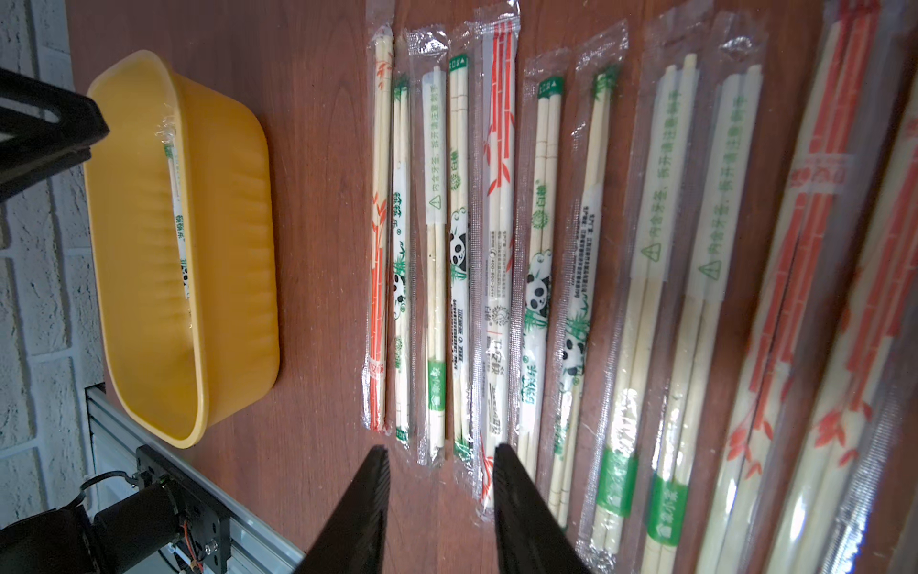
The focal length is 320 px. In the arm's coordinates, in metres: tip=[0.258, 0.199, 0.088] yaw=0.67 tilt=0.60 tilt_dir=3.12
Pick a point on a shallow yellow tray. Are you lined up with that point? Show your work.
Shallow yellow tray: pixel (186, 365)
Spot straight below the gripper: (519, 382)
Gap right in the image ≈ -0.314 m
Gap up in the image ≈ -0.041 m (measured parallel to the ground, though from here the point appears above the landing spot)
Image right, in the arm's axes = (cos(yaw), sin(yaw)) = (cos(0.67), sin(0.67)) = (0.784, 0.621)
Image up, in the arm's axes = (-sin(yaw), cos(yaw)) = (-0.621, 0.784)
Move = gap right · image right + gap up · image up = -0.314 · (0.784, 0.621) + (-0.041) · (-0.621, 0.784) = (-0.221, -0.227) m
Goal = tip + move = (0.258, 0.199) + (-0.221, -0.227) = (0.037, -0.028) m
Distance to move = √((-0.221)² + (-0.227)²) = 0.317 m
Lined up (within 0.02 m)? 0.317 ≥ 0.02, so no
